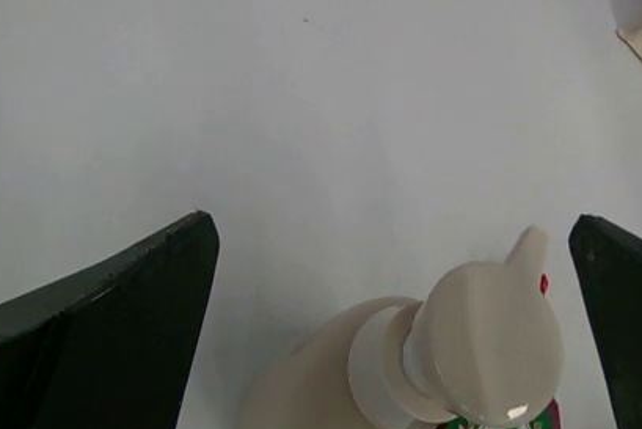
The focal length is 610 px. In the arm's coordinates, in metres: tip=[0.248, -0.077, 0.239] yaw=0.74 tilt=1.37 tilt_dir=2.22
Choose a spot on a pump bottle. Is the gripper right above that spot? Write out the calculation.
Pump bottle: at (421, 376)
Where the gripper would land: (233, 366)
Gap right in the image ≈ 0.024 m
Gap up in the image ≈ -0.027 m
Image right, in the arm's axes = (cos(yaw), sin(yaw)) = (cos(0.74), sin(0.74)) = (0.738, 0.674)
Image up, in the arm's axes = (-sin(yaw), cos(yaw)) = (-0.674, 0.738)
Move = gap right × image right + gap up × image up = 0.024 × (0.738, 0.674) + (-0.027) × (-0.674, 0.738) = (0.036, -0.004) m
New position = tip + move = (0.248, -0.077) + (0.036, -0.004) = (0.284, -0.081) m
Length of the move = √(0.036² + (-0.004)²) = 0.036 m
Lined up (within 0.02 m)? 0.036 ≥ 0.02, so no
